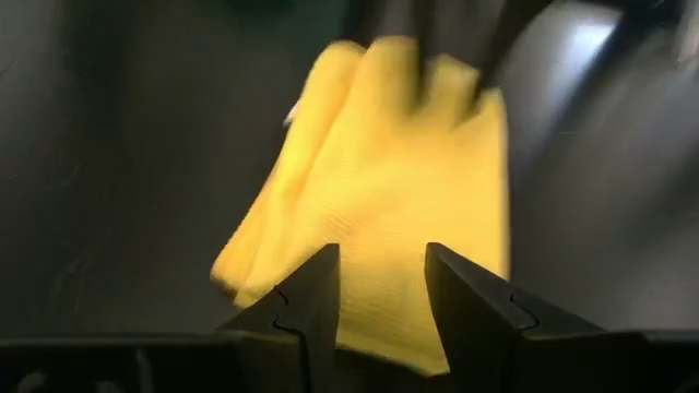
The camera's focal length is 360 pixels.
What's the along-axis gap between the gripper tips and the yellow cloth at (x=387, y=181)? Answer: 5.1 cm
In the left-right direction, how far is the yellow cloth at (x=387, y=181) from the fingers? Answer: right 0.5 cm
